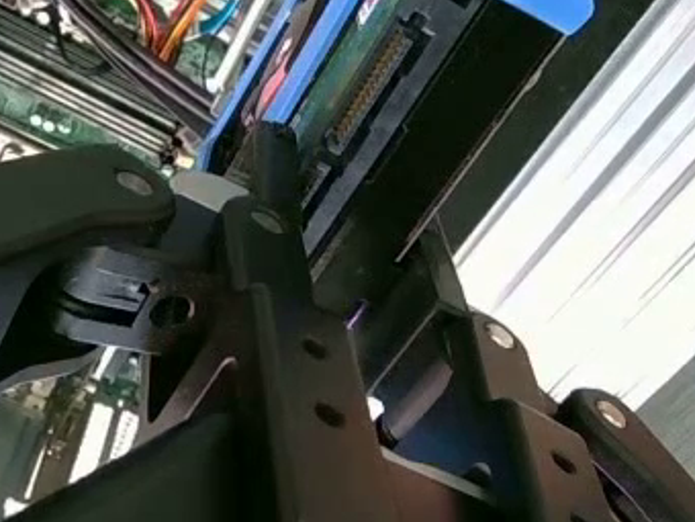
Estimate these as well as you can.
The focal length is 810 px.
Q1. Give the depth of the point at x=209, y=232 relative to the camera. (in centimeters) Roughly is fine. Number only.
A1. 12

Q2. Camera-to-point at x=612, y=164 range, in centimeters? Roughly is fine. Number only.
A2. 48

Q3. Please report the distance between the lens and the point at x=608, y=277. (in centimeters) Roughly is fine. Number only.
A3. 52

Q4. If you measured straight from the point at x=612, y=164 to the point at x=644, y=256 with a ruler, what would you get, in centimeters? Roughly is fine. Number only.
A4. 7

